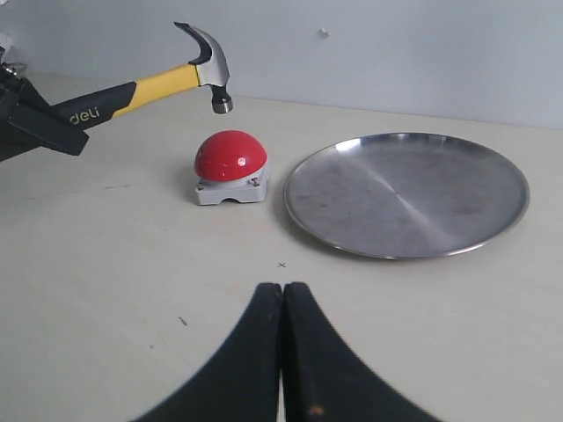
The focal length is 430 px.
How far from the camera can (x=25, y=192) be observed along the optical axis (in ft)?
2.110

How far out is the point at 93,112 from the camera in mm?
426

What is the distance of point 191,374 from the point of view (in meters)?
0.341

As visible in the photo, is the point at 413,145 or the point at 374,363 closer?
the point at 374,363

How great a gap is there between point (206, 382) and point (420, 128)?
0.627 metres

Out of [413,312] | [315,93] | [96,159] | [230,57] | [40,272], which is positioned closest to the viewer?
[413,312]

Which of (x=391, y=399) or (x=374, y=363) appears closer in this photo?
(x=391, y=399)

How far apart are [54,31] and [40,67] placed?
0.210 metres

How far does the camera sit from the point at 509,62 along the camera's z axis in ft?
1.870

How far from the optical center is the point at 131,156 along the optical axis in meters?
0.700

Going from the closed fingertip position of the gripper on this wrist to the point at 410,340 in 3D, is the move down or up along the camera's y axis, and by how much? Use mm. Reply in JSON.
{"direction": "down", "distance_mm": 82}

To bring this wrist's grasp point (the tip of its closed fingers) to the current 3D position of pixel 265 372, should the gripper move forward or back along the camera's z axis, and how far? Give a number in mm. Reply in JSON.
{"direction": "back", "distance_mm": 45}

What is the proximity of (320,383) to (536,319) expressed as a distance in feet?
1.101

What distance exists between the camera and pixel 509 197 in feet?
1.504

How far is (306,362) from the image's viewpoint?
3.08 inches

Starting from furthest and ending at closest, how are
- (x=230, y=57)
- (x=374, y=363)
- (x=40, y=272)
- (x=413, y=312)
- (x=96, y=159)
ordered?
(x=230, y=57), (x=96, y=159), (x=40, y=272), (x=413, y=312), (x=374, y=363)

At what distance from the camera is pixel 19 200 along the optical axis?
62.4 cm

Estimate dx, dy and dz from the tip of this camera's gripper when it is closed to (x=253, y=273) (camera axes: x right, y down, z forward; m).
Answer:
(-0.026, 0.046, 0.307)

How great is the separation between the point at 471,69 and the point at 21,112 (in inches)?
21.42

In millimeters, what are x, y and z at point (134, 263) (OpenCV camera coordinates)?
(-157, 74, 468)

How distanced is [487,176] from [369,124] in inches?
8.93

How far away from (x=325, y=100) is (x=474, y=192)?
35.8 cm

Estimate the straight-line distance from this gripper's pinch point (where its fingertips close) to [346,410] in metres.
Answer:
0.058

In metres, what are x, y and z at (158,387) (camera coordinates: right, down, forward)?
(-0.093, 0.148, 0.335)

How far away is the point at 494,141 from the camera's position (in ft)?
1.903

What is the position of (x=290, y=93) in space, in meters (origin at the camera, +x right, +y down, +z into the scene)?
(0.020, -0.189, 0.810)
